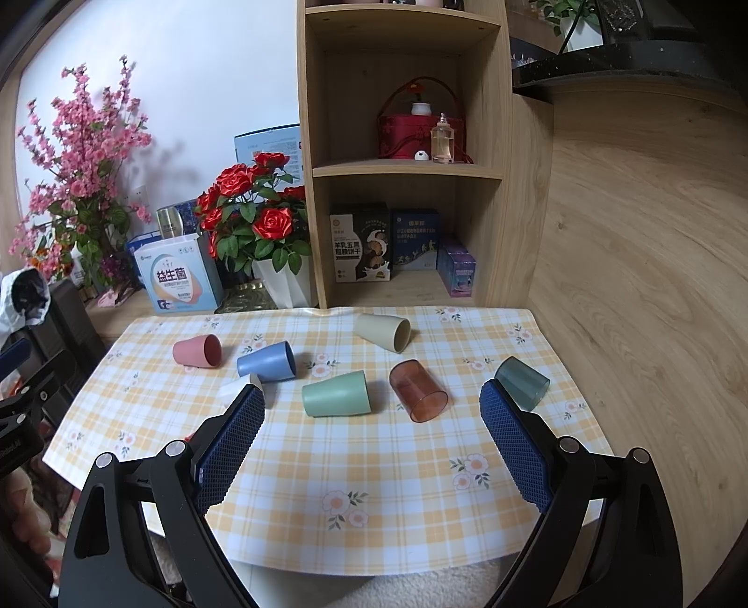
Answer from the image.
If I'm looking into the lens and want the pink cup seen at column 201, row 351 moved next to the red cup seen at column 411, row 383, do I move it to my left or right?
a: left
b: right
-> a
If this photo were rotated 180 degrees, would the pink cup seen at column 201, row 351 end up to the left or right of the green cup seen at column 341, row 395?
a: left
b: right
-> b
